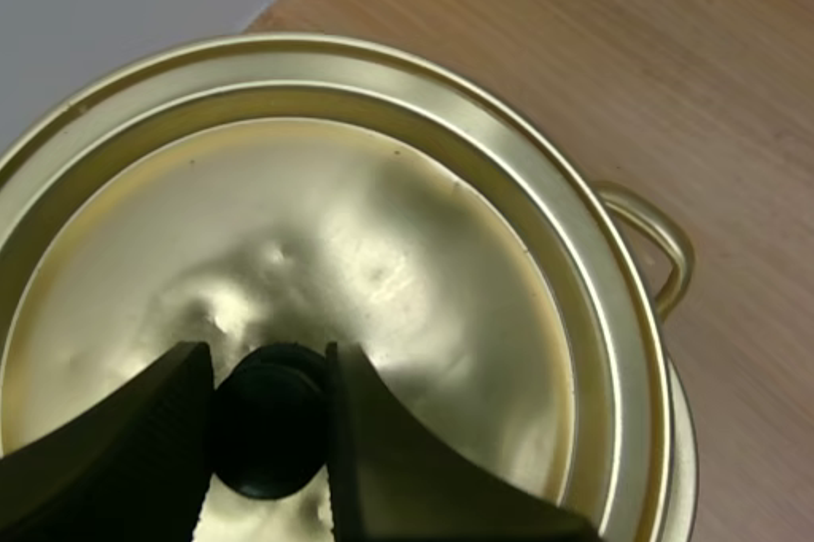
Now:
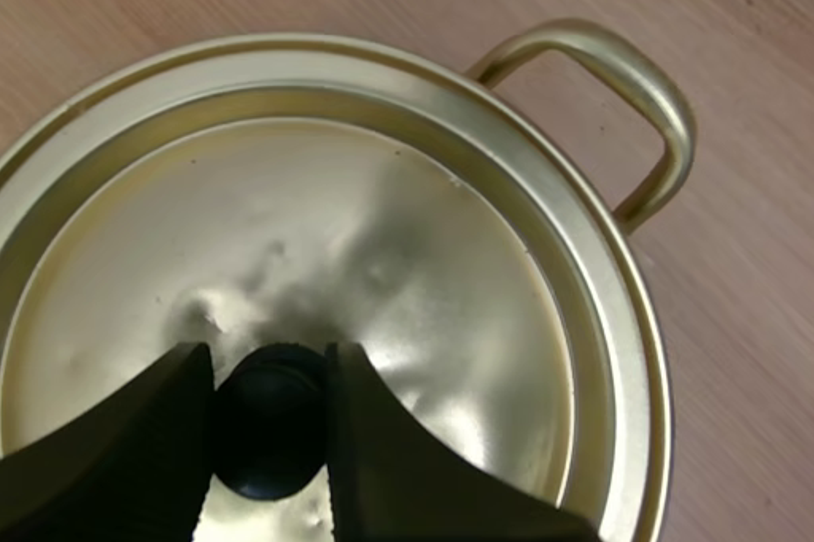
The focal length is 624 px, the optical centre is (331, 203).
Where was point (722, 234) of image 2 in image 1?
[772, 316]
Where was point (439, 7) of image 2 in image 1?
hidden
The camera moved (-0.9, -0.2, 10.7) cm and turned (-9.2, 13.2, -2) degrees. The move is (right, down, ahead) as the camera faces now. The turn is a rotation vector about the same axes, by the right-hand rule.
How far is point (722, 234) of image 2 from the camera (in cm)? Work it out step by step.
Match in image 1: (772, 316)
Lens distortion: small
Without the rotation = (772, 316) rotated by (9.2, -13.2, 2) degrees = (577, 218)
Parallax in x = 577 - 722 = -145 px
Pixels from centre = 577 - 331 = 246 px
Depth = (focal length * move right - pixels from centre * move ahead) / parallax = (624 * (-0.9) - 246 * 10.7) / (-145) = (-561.6 - 2632.2) / (-145) = -3193.8 / (-145) = 22.0 cm
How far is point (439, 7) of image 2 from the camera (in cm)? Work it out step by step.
Match in image 1: hidden, so can't triangulate
Depth ≈ 23.1 cm
